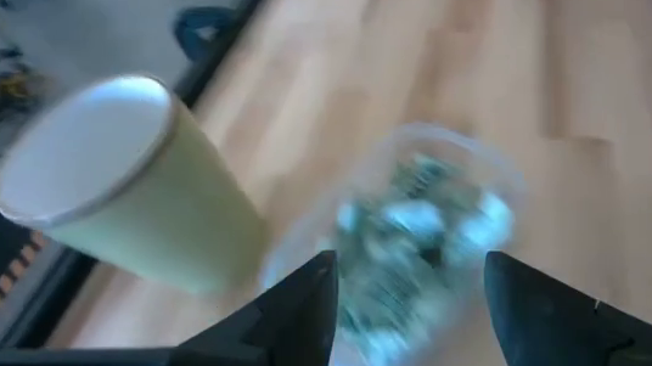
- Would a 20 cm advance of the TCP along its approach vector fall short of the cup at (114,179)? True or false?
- False
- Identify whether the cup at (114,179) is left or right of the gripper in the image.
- Left
